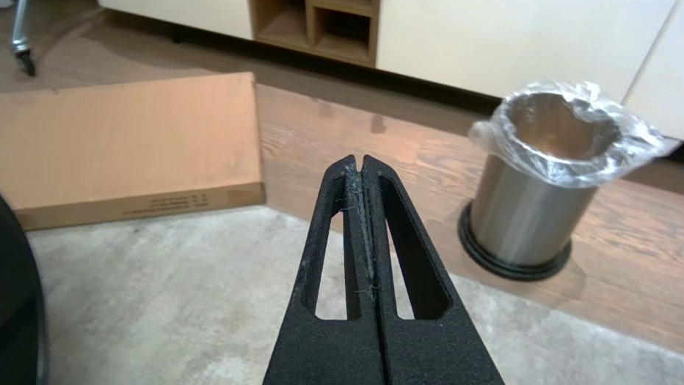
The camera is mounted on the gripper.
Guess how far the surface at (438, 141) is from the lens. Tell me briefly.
The camera is 51.0 in from the surface at (438, 141).

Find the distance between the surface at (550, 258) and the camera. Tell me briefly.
It's about 38.2 in away.

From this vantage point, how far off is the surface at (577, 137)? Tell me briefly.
That's 35.3 in.

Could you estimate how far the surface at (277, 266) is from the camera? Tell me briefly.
About 39.1 in.

